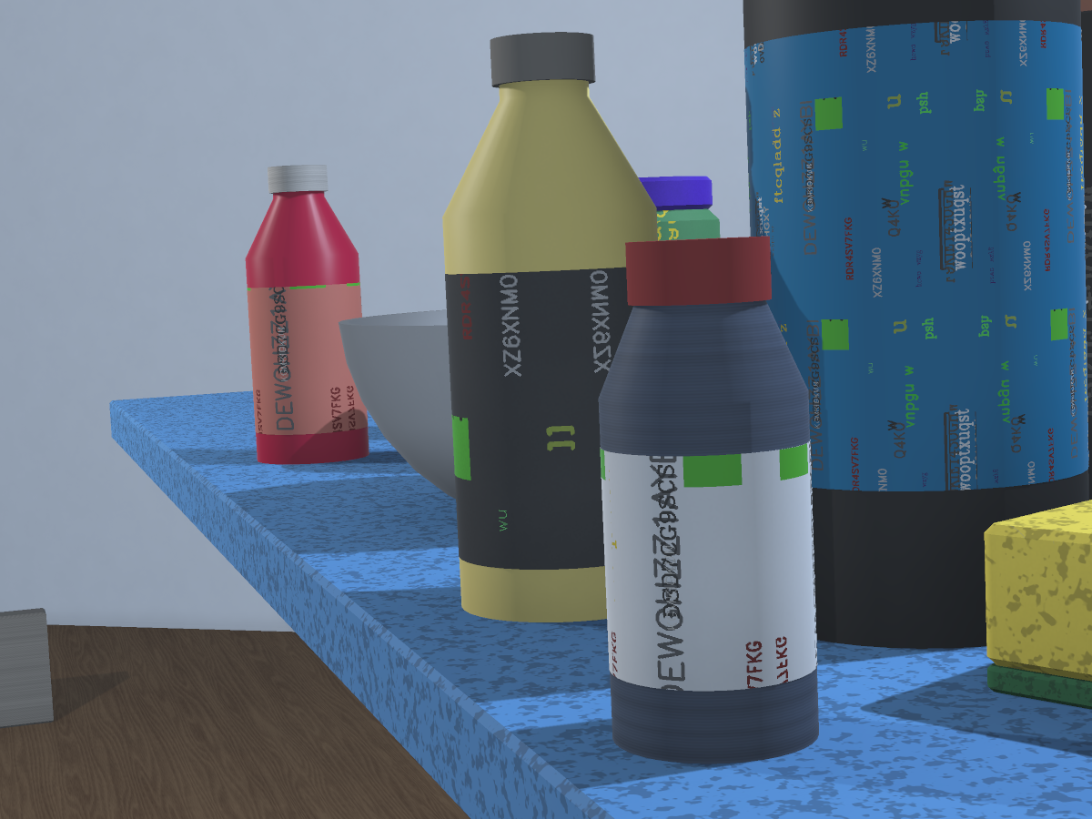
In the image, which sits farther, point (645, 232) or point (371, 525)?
point (371, 525)

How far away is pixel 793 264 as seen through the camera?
0.47m

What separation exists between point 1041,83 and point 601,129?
126mm

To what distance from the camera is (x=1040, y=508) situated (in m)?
0.46

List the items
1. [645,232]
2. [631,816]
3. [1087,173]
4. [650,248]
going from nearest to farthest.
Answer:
1. [631,816]
2. [650,248]
3. [645,232]
4. [1087,173]

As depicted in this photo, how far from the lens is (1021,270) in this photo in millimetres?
452

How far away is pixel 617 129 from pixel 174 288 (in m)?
1.07

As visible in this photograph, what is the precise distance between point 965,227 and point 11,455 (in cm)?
398.6

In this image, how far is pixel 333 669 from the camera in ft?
1.91

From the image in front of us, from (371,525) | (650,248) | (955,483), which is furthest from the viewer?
(371,525)

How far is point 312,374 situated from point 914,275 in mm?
503

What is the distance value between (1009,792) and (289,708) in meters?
3.09

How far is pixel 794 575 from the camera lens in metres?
0.37

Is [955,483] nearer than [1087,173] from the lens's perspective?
Yes

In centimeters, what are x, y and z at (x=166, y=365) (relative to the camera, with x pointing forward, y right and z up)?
(404.6, -84.3, 9.8)

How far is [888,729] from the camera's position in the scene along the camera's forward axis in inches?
15.22

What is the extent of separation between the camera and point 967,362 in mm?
450

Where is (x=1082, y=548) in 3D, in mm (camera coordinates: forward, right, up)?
(391, 115, -30)

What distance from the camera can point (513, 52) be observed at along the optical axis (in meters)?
0.51

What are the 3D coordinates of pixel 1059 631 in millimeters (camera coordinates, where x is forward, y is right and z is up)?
(398, 112, -48)

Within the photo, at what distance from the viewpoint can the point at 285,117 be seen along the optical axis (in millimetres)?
3894

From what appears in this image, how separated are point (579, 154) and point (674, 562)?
176 mm

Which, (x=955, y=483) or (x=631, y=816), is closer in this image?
(x=631, y=816)
